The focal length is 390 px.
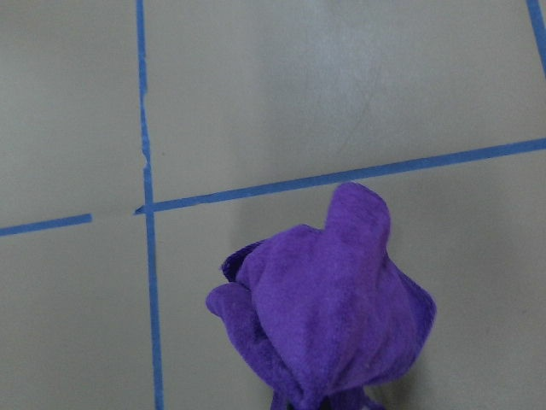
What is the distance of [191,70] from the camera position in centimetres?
43.9

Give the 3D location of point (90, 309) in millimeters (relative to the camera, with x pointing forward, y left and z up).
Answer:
(424, 197, -114)

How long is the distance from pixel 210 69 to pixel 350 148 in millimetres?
178

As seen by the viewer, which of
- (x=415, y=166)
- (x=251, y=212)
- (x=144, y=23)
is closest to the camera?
(x=415, y=166)

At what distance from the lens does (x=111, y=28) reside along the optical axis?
47.3 cm

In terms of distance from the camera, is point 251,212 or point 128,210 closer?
point 251,212

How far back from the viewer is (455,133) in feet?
1.193

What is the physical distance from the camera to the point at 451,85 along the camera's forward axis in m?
0.371

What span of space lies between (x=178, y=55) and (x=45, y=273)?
0.948 feet

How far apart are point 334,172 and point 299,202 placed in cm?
4.5

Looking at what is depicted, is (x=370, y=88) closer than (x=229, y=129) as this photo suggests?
Yes

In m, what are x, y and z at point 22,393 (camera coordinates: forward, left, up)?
(0.430, 0.276, -0.208)

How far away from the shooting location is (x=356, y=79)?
15.48 inches

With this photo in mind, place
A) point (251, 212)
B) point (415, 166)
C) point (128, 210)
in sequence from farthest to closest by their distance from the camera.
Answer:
point (128, 210) → point (251, 212) → point (415, 166)

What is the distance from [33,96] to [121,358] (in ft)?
1.089

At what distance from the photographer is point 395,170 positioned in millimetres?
371

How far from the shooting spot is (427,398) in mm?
336

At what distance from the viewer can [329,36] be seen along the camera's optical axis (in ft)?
1.333

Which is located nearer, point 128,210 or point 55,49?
point 128,210

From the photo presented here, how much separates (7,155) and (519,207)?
561 mm

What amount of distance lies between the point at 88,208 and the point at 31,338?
0.157 metres

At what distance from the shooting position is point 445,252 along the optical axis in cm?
35.1

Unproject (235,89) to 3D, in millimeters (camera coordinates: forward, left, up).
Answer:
(423, 42, 123)
